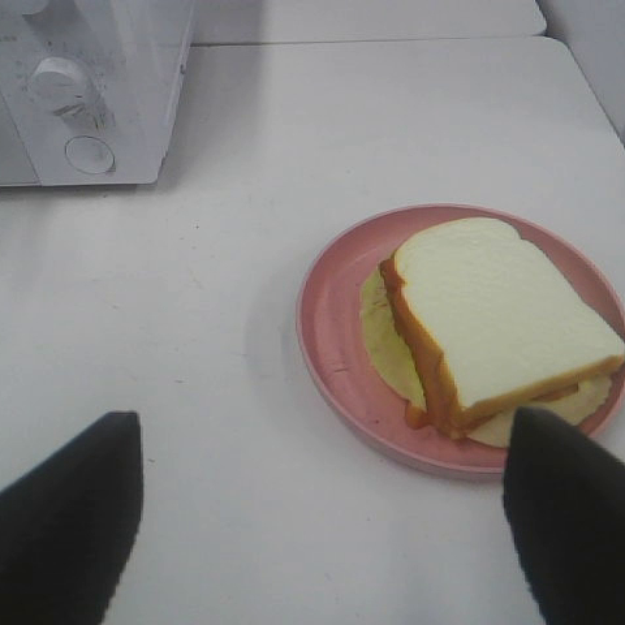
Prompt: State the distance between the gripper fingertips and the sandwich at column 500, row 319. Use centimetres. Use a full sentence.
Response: The sandwich at column 500, row 319 is located 28.8 cm from the end effector's fingertips.

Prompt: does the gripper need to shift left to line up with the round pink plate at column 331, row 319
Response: no

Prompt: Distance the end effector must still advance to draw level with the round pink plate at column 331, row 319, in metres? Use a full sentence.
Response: Ignoring sideways offset, the round pink plate at column 331, row 319 is ahead of the fingertips along the gripper's pointing direction by 0.307 m.

